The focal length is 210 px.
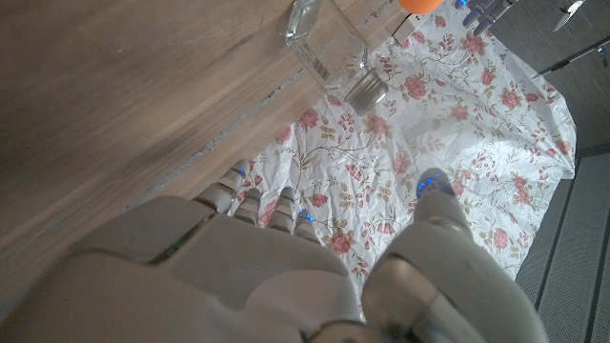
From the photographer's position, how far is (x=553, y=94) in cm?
82.7

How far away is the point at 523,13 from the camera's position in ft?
4.605

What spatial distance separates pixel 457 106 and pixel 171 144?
2.762 feet

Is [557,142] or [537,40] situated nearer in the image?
[557,142]

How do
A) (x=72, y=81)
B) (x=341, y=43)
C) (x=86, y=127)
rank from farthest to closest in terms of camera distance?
(x=341, y=43), (x=86, y=127), (x=72, y=81)

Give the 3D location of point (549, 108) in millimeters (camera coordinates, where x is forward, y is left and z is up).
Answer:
(829, -933, 254)

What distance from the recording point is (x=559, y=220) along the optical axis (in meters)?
1.276

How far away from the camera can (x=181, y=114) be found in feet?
0.540

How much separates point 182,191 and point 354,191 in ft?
1.355

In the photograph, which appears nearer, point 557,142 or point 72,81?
point 72,81

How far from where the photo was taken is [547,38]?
140.8cm

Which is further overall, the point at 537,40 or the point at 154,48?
the point at 537,40

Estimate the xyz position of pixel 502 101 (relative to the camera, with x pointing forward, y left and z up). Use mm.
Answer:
(826, -750, 278)

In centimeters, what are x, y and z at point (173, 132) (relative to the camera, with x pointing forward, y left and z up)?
(17.5, 11.1, 3.5)

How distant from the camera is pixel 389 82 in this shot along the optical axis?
2.219ft

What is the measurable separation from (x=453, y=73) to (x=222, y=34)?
957mm

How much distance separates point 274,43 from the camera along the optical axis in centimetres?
18.8

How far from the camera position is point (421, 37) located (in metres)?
0.808

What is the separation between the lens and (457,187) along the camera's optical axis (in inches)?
25.99

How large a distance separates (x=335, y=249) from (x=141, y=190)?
45.0 cm

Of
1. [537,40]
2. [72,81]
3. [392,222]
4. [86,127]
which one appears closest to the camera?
[72,81]

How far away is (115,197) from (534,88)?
1.281 metres

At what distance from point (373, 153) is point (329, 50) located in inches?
18.58
